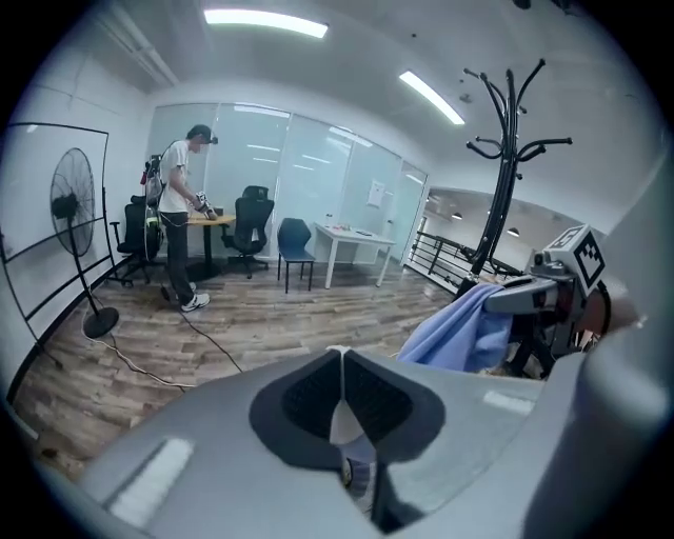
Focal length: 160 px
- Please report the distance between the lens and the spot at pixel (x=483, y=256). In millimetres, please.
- 370 mm
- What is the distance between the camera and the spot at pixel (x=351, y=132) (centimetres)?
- 211.5 cm
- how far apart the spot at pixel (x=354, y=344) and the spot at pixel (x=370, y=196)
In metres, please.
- 2.565 m
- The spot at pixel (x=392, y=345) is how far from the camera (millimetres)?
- 1373 mm
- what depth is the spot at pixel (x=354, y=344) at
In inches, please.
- 51.5 in
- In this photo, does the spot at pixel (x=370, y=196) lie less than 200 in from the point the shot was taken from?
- yes
